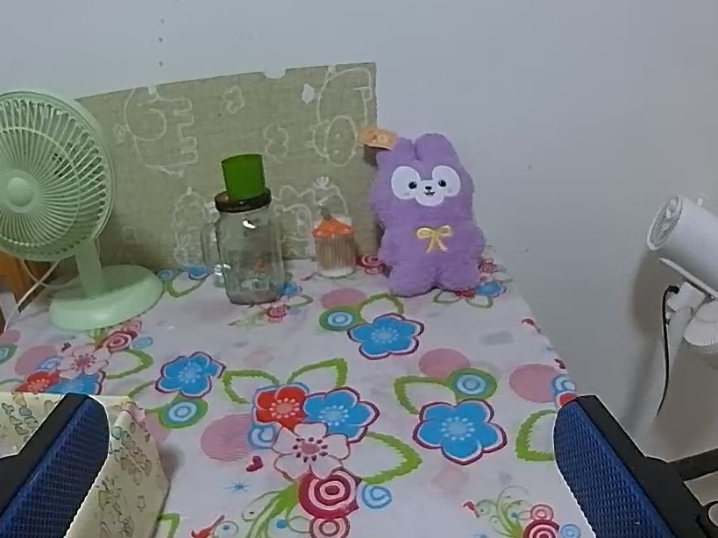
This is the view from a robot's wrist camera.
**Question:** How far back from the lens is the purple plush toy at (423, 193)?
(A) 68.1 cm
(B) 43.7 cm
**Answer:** (A)

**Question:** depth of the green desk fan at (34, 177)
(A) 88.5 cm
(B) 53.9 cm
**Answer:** (B)

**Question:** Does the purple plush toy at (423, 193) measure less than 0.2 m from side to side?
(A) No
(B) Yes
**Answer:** (B)

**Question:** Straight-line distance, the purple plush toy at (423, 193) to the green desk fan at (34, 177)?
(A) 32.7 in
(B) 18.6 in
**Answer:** (B)

